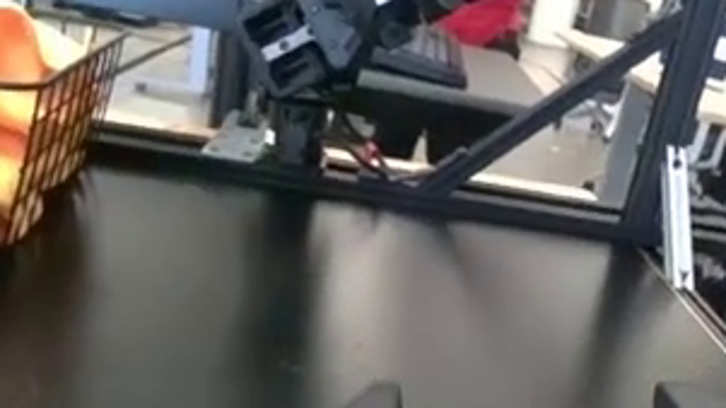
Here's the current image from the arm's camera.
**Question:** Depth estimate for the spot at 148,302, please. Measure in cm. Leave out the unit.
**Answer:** 51.1

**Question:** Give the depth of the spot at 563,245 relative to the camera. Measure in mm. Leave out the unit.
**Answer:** 743

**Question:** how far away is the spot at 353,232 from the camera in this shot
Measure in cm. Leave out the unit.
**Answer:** 68.6

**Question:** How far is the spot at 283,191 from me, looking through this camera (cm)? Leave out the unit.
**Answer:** 75.4

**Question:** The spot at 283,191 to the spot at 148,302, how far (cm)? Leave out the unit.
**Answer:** 26.1

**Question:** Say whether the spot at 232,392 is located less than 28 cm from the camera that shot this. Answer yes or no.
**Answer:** No.

